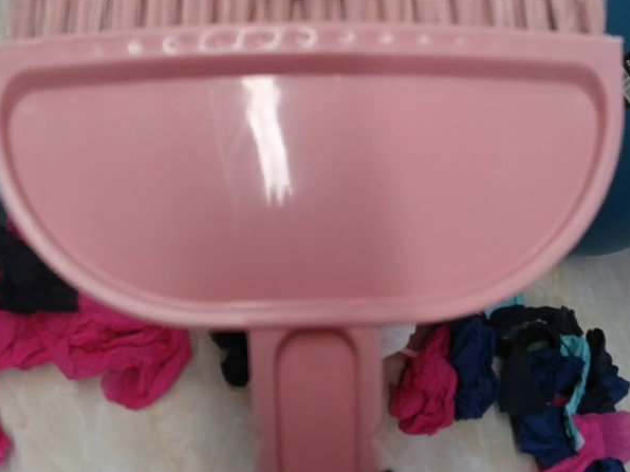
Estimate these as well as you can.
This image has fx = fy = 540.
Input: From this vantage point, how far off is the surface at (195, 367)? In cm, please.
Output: 26.2 centimeters
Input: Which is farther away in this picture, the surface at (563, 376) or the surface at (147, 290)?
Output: The surface at (563, 376)
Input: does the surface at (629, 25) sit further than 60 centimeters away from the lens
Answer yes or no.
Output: No
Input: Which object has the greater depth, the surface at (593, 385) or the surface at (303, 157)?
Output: The surface at (593, 385)
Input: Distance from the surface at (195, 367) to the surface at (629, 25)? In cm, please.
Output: 31.8 centimeters
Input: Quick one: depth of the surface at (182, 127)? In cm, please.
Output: 8.7 centimeters
